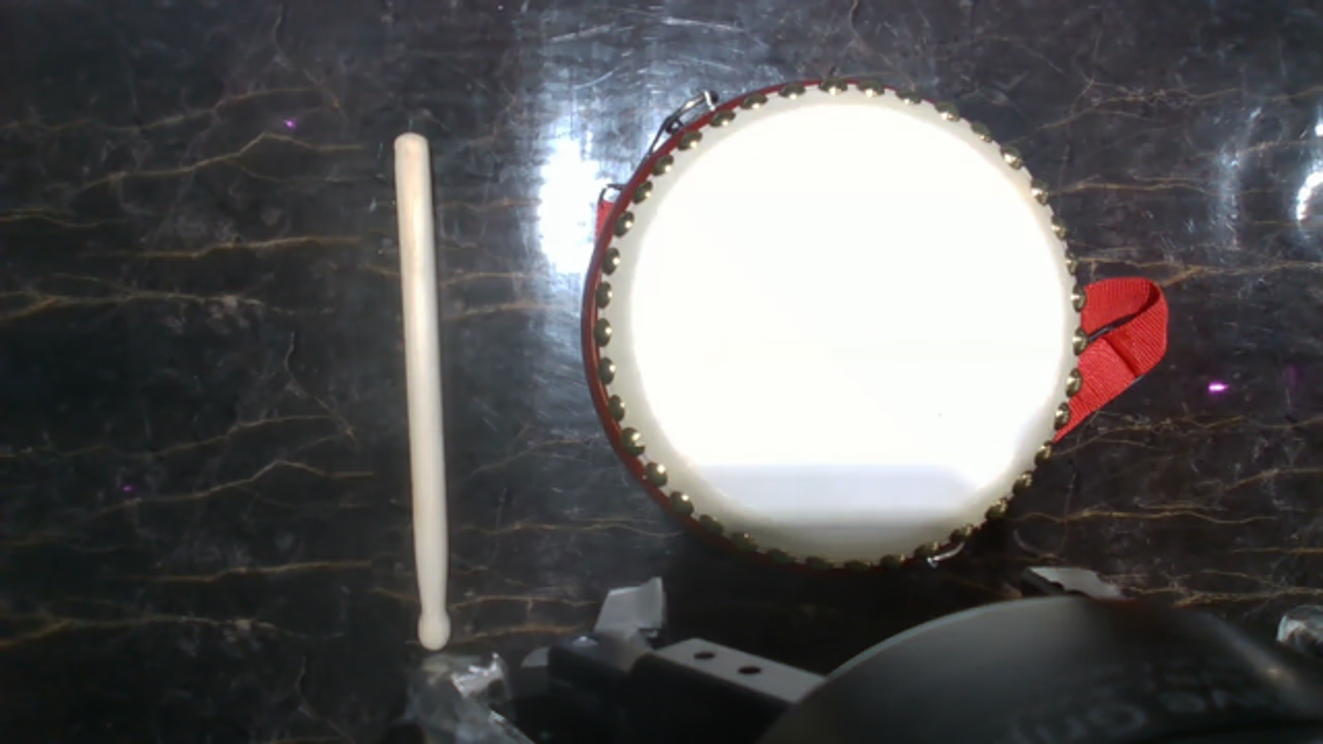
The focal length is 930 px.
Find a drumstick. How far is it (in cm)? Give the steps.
Position in the image: (410, 145)
Opposite edges: (411, 134), (437, 648)
Apparent size = √((437 − 411)² + (648 − 134)²) = 515 px
Physical size ≈ 23.0 cm
Distance = focal length × physical size ÷ apparent size = 930 × 23.0 ÷ 515 = 41.5 cm
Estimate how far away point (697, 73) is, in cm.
42.3
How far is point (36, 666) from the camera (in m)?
0.429
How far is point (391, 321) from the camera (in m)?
0.426
